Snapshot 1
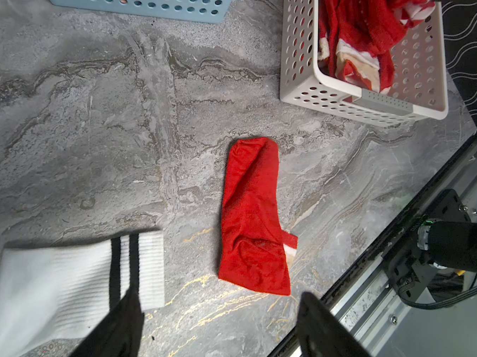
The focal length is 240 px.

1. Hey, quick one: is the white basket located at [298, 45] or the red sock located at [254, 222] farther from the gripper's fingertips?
The white basket
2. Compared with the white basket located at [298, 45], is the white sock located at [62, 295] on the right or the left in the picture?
Left
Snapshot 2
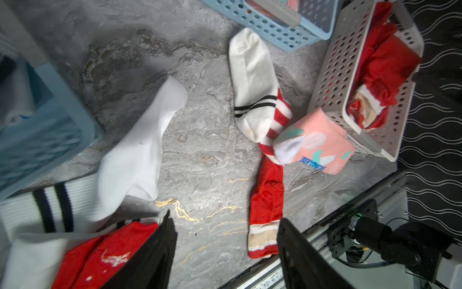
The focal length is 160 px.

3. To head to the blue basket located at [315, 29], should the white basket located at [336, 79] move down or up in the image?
Up
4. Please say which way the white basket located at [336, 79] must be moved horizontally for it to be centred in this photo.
Left
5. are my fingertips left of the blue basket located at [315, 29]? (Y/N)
Y
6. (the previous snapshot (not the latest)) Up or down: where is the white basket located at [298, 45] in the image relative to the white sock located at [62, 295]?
Up
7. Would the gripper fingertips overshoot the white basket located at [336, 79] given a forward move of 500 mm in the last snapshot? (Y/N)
Y
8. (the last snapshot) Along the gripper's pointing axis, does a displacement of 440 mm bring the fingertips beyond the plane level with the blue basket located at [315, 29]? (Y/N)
Y
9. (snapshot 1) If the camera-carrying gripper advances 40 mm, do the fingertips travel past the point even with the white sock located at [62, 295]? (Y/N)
N
